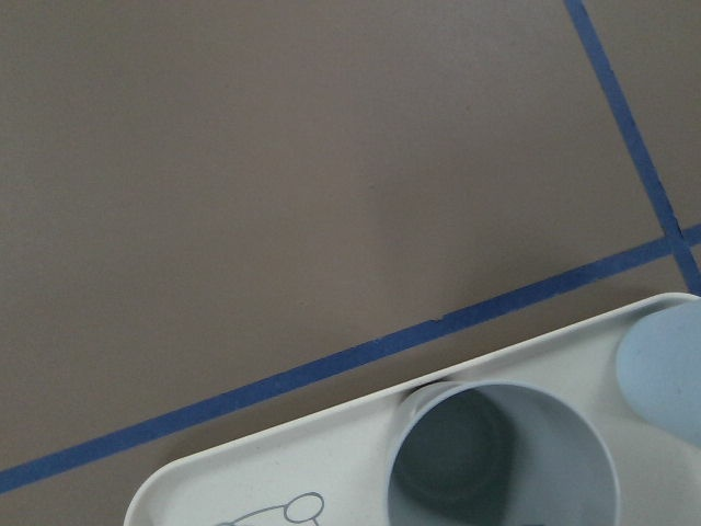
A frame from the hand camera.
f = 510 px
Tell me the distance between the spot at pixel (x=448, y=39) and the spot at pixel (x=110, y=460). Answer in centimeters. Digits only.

27.3

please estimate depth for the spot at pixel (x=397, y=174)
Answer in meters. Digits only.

0.264

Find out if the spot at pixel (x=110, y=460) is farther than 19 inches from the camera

No.

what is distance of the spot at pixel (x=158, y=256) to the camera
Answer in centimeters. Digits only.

25.4

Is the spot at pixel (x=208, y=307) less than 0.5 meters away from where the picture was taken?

Yes.

